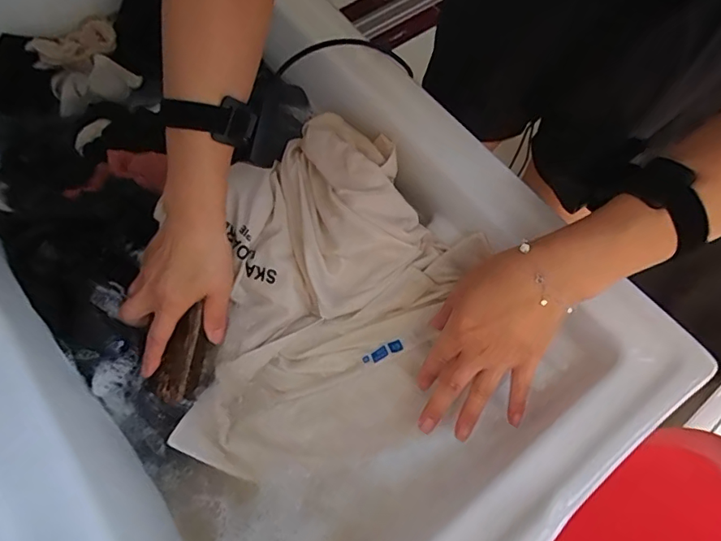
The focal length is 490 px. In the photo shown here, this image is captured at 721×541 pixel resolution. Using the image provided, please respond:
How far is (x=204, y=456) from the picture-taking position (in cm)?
42.9

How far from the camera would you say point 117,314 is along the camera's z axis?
460mm

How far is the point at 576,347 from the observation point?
432 mm

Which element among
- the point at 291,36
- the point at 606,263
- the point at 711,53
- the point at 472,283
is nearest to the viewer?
the point at 606,263

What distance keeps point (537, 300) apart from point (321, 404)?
0.719ft

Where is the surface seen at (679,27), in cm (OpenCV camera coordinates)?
(26.6, -20.3, 41.1)

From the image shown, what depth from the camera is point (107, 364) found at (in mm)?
438

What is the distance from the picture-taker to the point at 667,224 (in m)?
0.320

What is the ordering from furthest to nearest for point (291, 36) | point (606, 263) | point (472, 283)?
point (291, 36) > point (472, 283) > point (606, 263)

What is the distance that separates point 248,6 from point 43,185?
1.044 feet

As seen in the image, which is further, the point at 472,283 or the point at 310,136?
the point at 310,136

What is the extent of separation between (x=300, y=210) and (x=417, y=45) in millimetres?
1362

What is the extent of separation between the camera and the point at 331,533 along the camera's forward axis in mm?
411

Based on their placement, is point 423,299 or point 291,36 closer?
point 423,299

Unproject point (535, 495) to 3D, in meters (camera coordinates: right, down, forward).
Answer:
(0.120, 0.154, 0.338)

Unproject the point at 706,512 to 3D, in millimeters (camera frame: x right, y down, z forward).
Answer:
(460, 321, 654)

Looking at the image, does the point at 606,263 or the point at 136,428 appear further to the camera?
the point at 136,428

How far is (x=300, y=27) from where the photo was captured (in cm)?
53.2

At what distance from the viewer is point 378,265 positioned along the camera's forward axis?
468mm

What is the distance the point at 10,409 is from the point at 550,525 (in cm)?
39.2

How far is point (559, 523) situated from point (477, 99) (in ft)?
1.555

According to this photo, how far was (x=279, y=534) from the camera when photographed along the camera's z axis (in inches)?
16.08

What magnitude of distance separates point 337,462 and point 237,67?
0.339 meters
